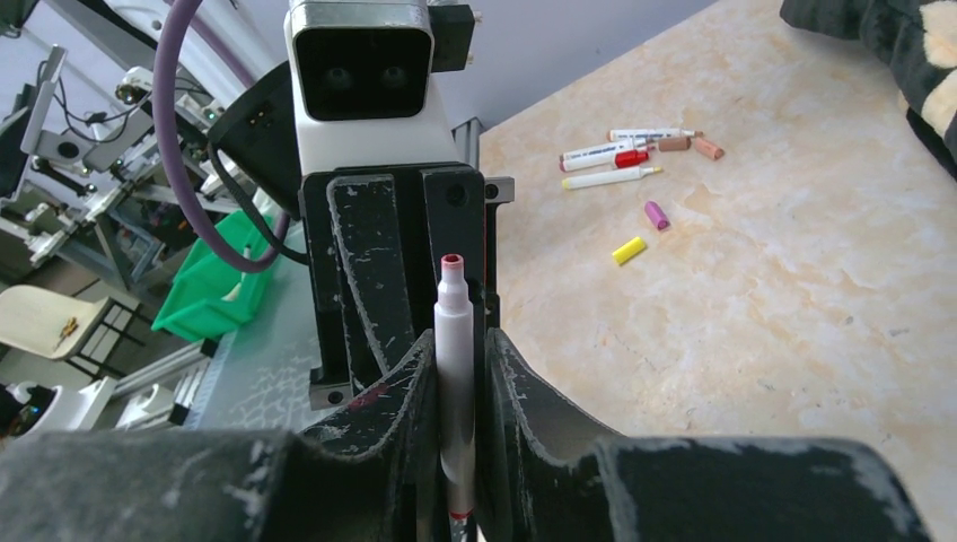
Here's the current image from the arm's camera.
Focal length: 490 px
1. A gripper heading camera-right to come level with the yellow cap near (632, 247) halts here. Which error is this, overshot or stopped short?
stopped short
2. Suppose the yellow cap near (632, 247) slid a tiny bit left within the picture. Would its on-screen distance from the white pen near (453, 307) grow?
no
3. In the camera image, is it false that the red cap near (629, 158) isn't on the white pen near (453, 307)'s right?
yes
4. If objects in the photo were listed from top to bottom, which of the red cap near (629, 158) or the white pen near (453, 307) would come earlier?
the red cap
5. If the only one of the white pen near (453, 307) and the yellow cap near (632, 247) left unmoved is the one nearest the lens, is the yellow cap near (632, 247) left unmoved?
no
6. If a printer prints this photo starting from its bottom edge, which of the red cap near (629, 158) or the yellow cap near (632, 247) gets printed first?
the yellow cap
